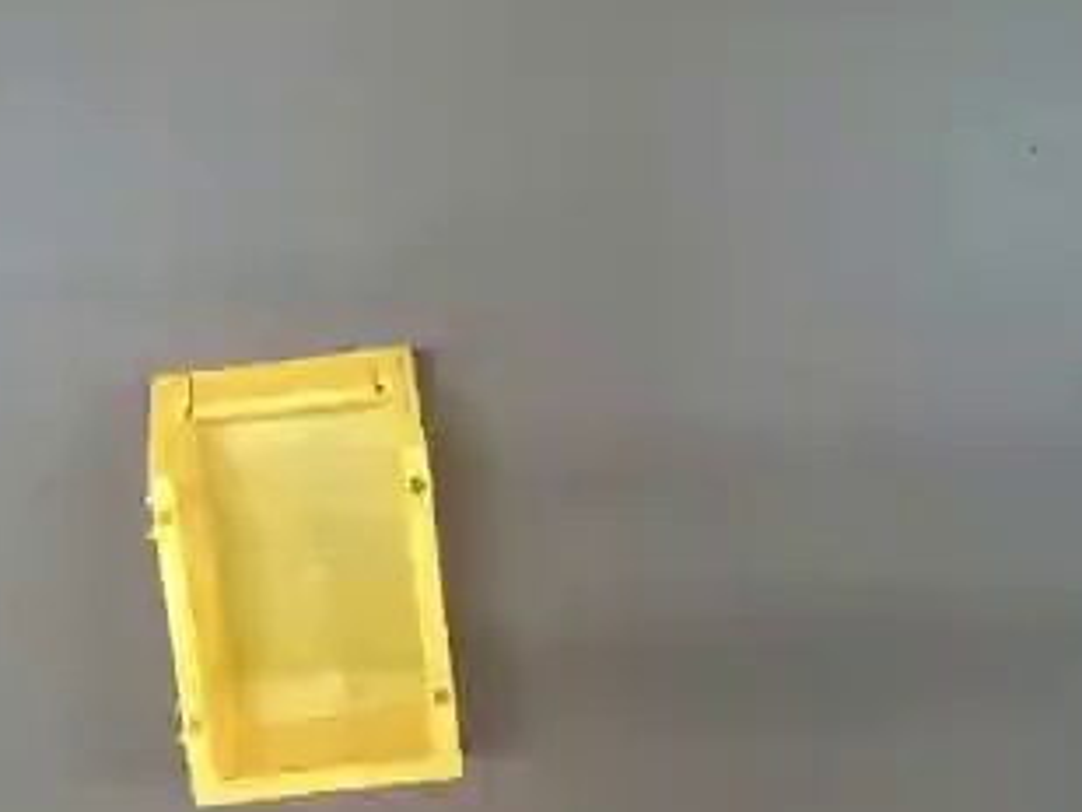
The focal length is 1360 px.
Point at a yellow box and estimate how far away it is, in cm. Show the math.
Location: (306, 579)
Edge pixels: (275, 363), (326, 794)
Size in pixels = √((326 - 275)² + (794 - 363)²) = 434 px
Real size ≈ 18.6 cm
Depth = focal length × real size / size in pixels = 1360 × 18.6 / 434 = 58.3 cm
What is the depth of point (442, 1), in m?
0.59
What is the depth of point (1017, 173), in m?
0.60
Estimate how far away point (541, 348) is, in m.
0.62
